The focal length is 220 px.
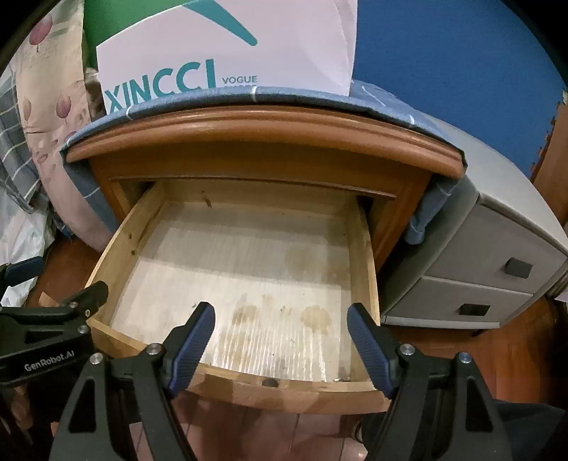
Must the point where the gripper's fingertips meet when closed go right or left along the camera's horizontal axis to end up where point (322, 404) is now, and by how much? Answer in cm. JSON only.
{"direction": "right", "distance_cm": 3.6}

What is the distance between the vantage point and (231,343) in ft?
0.815

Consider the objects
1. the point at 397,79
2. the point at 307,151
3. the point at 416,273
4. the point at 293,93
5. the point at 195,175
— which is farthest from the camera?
the point at 397,79

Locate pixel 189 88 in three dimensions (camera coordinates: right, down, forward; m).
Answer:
(-0.093, -0.158, 0.165)

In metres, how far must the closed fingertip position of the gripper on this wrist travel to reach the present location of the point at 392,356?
0.074

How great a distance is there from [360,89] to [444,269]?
31.1 cm

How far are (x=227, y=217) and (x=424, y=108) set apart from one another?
57.0 cm

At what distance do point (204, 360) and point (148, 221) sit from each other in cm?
26.0

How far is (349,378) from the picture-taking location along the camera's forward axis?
8.71 inches

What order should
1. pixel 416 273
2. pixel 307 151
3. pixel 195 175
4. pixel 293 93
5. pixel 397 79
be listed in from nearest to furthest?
pixel 293 93 → pixel 307 151 → pixel 195 175 → pixel 416 273 → pixel 397 79

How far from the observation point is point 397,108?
7.48 inches

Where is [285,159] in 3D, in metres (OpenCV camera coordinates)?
(0.004, -0.084, 0.204)

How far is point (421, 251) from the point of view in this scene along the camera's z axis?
0.281m

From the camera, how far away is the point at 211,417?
1.206 feet

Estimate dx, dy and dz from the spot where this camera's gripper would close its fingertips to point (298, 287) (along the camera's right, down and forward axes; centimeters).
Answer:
(2.3, 2.4, 17.5)

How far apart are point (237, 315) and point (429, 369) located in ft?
0.817

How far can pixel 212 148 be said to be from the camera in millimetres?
200

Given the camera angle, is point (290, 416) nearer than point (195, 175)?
No

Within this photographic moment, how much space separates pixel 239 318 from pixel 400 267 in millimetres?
282

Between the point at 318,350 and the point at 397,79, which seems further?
the point at 397,79

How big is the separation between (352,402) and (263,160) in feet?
0.828

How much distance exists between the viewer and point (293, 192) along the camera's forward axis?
1.187 ft

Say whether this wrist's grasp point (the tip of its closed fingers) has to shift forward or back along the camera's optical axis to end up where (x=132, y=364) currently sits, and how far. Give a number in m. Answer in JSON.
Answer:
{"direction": "back", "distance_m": 0.071}

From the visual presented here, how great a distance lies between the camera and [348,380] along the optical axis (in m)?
0.219

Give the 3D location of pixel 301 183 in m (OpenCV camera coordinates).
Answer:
(0.022, -0.066, 0.229)

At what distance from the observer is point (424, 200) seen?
211 millimetres

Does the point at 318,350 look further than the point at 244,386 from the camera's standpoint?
Yes
